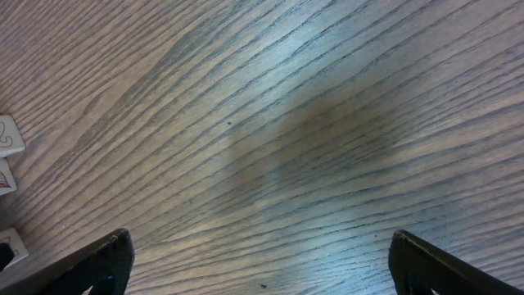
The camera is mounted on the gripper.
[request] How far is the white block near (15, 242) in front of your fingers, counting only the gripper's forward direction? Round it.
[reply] 0.11m or so.
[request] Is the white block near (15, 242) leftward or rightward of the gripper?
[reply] Confirmed: left.
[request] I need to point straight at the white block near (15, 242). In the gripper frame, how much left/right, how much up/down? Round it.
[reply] Move 0.22m to the left and 0.11m down.
